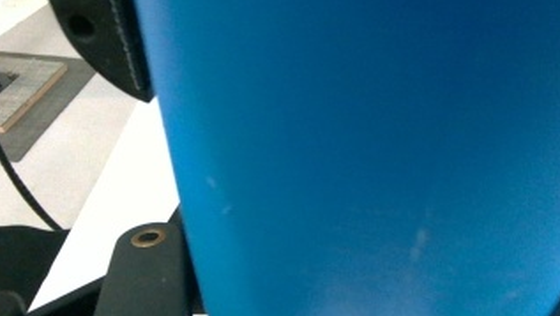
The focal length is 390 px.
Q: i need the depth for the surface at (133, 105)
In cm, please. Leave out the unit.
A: 136.8
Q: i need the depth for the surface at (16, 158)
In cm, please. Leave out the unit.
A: 116.0
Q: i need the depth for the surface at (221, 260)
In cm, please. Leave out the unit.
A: 6.2
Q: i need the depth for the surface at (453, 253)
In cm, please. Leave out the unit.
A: 5.1
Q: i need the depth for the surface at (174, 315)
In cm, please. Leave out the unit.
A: 6.3
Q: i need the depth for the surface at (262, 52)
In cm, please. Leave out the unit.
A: 3.8
